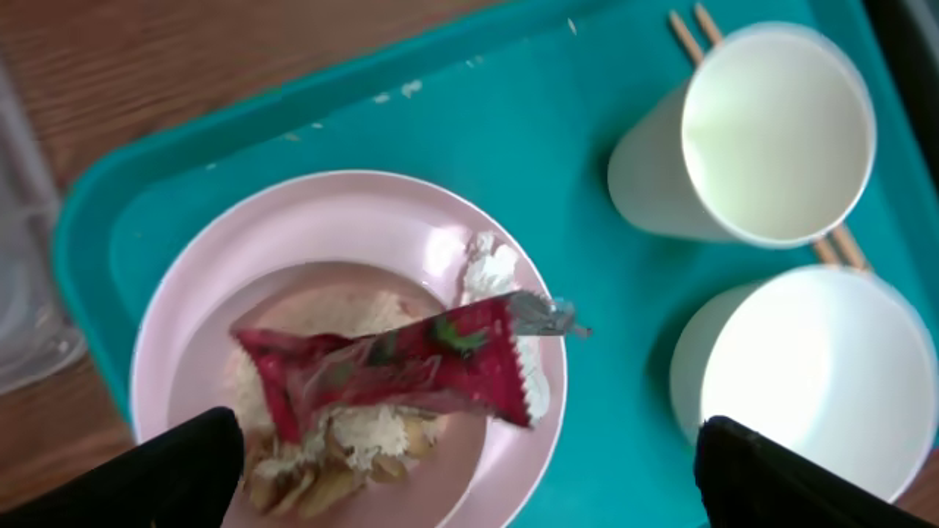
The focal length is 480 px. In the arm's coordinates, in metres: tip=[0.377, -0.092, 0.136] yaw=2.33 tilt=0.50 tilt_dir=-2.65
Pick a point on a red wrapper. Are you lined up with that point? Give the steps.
Red wrapper: at (437, 365)
Spot straight below the gripper: (453, 402)
Gap right in the picture: about -0.004 m
Gap up in the picture: about 0.009 m
Picture right, in the arm's axes = (cos(yaw), sin(yaw)) = (cos(2.33), sin(2.33)) = (-0.688, 0.725)
Picture up, in the arm's axes = (-sin(yaw), cos(yaw)) = (-0.725, -0.688)
Move = gap right * picture right + gap up * picture up = -0.004 * (-0.688, 0.725) + 0.009 * (-0.725, -0.688) = (-0.004, -0.009) m
Goal = tip + move = (0.377, -0.092) + (-0.004, -0.009) = (0.373, -0.101) m
Length of the move = sqrt((-0.004)^2 + (-0.009)^2) = 0.010 m
Lined up (within 0.02 m)? 0.010 < 0.02, so yes
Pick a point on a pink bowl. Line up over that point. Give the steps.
Pink bowl: at (363, 217)
Spot straight below the gripper: (453, 402)
Gap right in the picture: about -0.031 m
Gap up in the picture: about 0.059 m
Picture right, in the arm's axes = (cos(yaw), sin(yaw)) = (cos(2.33), sin(2.33)) = (-0.688, 0.725)
Picture up, in the arm's axes = (-sin(yaw), cos(yaw)) = (-0.725, -0.688)
Move = gap right * picture right + gap up * picture up = -0.031 * (-0.688, 0.725) + 0.059 * (-0.725, -0.688) = (-0.021, -0.063) m
Goal = tip + move = (0.377, -0.092) + (-0.021, -0.063) = (0.356, -0.155) m
Length of the move = sqrt((-0.021)^2 + (-0.063)^2) = 0.066 m
Lined up to begin with (within 0.02 m)? 0.066 >= 0.02, so no
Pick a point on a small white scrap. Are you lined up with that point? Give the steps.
Small white scrap: at (413, 87)
Spot straight below the gripper: (453, 402)
Gap right in the picture: about -0.009 m
Gap up in the picture: about 0.124 m
Picture right, in the arm's axes = (cos(yaw), sin(yaw)) = (cos(2.33), sin(2.33)) = (-0.688, 0.725)
Picture up, in the arm's axes = (-sin(yaw), cos(yaw)) = (-0.725, -0.688)
Move = gap right * picture right + gap up * picture up = -0.009 * (-0.688, 0.725) + 0.124 * (-0.725, -0.688) = (-0.084, -0.092) m
Goal = tip + move = (0.377, -0.092) + (-0.084, -0.092) = (0.293, -0.184) m
Length of the move = sqrt((-0.084)^2 + (-0.092)^2) = 0.125 m
Lined up (within 0.02 m)? 0.125 >= 0.02, so no
